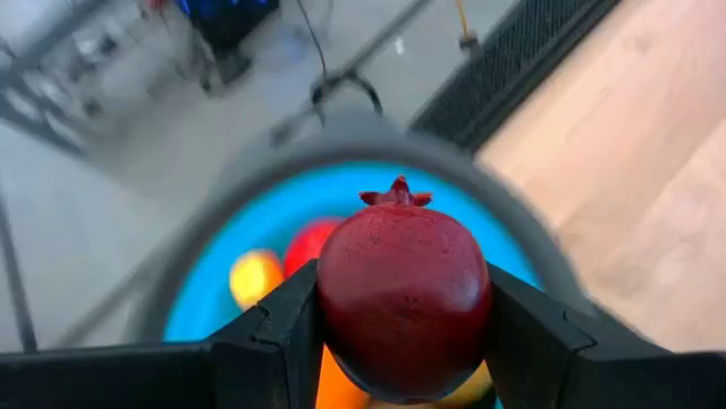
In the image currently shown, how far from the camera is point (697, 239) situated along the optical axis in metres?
0.307

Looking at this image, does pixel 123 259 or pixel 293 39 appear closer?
pixel 123 259

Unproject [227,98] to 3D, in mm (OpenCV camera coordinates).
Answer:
(-762, -604, 2012)

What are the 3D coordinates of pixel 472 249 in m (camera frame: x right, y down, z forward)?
(0.025, 0.010, 0.085)

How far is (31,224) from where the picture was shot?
2.074 metres

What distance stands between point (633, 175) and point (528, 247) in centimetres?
28.3

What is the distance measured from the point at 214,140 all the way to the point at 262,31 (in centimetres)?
78.2

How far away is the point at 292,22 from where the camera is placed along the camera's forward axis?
2134 millimetres

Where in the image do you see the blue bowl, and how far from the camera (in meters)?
[216,307], 0.198 meters

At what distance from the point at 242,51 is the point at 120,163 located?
943 mm

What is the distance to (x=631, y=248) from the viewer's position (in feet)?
1.046

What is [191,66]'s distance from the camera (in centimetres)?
226.6

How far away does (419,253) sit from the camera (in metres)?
0.082

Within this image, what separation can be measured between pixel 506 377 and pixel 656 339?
0.292 metres

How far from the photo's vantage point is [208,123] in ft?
6.471

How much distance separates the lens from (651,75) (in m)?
0.381

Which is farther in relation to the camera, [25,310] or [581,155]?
[25,310]

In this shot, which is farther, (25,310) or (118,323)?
(25,310)
